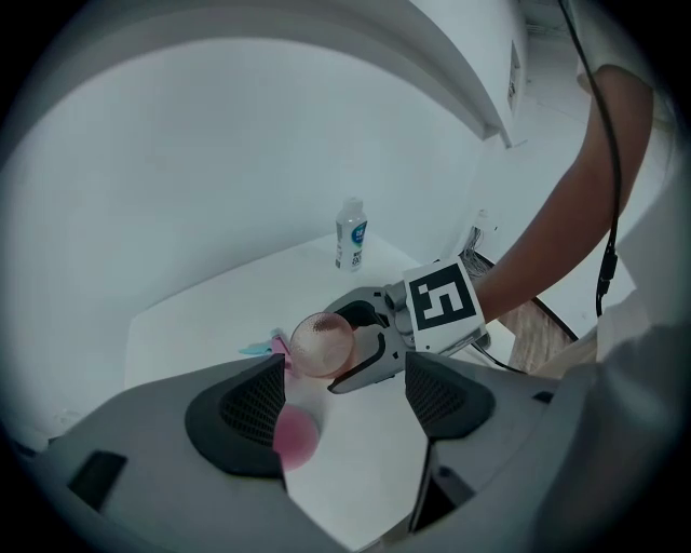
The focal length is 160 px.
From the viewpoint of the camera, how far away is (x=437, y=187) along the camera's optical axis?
853 mm

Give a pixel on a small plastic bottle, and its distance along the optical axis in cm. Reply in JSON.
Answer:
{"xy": [348, 232], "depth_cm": 34.0}

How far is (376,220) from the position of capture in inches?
27.70

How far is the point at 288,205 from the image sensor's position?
0.43m

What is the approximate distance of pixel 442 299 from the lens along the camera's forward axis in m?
0.13

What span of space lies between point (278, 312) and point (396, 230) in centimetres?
74.8

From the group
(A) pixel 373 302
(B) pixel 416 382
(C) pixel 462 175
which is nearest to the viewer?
(B) pixel 416 382

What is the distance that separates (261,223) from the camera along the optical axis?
1.363 feet

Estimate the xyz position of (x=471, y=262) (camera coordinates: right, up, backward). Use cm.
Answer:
(167.9, 17.9, -190.2)

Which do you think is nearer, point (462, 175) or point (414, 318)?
point (414, 318)

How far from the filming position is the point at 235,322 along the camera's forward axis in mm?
287

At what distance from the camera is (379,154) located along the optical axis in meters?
0.50

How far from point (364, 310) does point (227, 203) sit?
16.03 inches

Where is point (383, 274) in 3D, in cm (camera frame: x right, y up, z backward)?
(9.6, 0.3, -42.6)

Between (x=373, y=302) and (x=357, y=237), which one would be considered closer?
(x=373, y=302)

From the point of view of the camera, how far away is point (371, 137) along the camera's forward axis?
1.455ft

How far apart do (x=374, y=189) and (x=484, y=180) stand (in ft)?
5.17

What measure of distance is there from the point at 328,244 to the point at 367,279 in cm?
18.4
